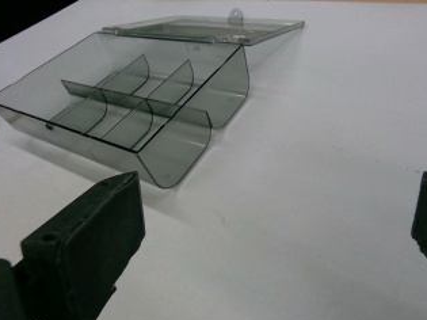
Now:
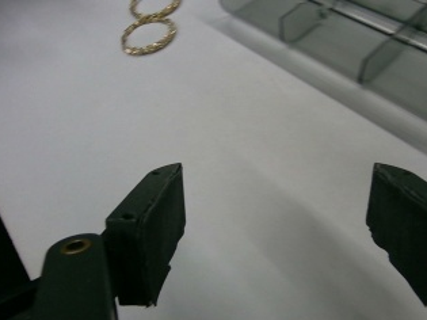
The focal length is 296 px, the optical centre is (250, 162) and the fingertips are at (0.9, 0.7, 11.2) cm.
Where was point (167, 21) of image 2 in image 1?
out of view
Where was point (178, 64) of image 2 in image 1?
out of view
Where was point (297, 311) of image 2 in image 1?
out of view
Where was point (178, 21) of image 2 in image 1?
out of view
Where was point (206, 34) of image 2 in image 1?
[10, 153]
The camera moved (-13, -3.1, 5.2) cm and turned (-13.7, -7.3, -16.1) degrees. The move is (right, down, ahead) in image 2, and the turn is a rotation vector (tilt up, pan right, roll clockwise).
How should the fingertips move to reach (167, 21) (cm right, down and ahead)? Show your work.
Match in image 1: out of view, so can't triangulate
Estimated depth ≈ 23.1 cm
Right of the camera = (x - centre x) · depth / focal length = (167 - 250) · 23.1 / 296 = -6.5 cm
Down from the camera = (y - centre y) · depth / focal length = (21 - 162) · 23.1 / 296 = -11.0 cm
From the fingertips = (right, down, depth) - fingertips = (-6.5, -11.0, 23.1) - (0.9, 0.7, 11.2) = (-7.4, -11.7, 11.9) cm
Between the fingers? no
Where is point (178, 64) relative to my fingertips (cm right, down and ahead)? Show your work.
Match in image 1: out of view, so can't triangulate
Estimated depth ≈ 20.4 cm
Right of the camera = (x - centre x) · depth / focal length = (178 - 250) · 20.4 / 296 = -5.0 cm
Down from the camera = (y - centre y) · depth / focal length = (64 - 162) · 20.4 / 296 = -6.8 cm
From the fingertips = (right, down, depth) - fingertips = (-5.0, -6.8, 20.4) - (0.9, 0.7, 11.2) = (-5.9, -7.5, 9.2) cm
Between the fingers? no
